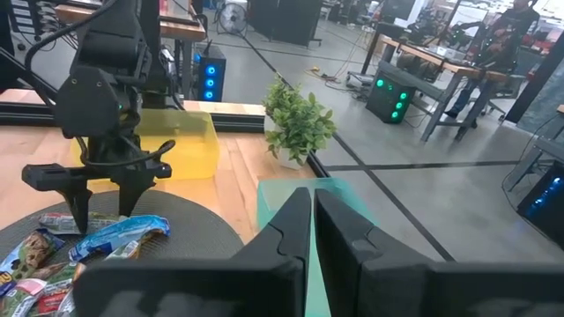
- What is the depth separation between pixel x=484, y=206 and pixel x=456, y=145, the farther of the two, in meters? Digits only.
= 1.04
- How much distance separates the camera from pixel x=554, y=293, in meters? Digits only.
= 0.03
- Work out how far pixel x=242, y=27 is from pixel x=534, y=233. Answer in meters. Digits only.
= 5.09
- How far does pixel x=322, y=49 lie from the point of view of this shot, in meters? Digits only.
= 5.46
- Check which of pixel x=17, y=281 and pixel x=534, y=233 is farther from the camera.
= pixel x=534, y=233
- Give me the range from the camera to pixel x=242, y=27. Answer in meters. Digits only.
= 5.25
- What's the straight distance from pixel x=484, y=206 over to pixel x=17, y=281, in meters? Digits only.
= 2.98
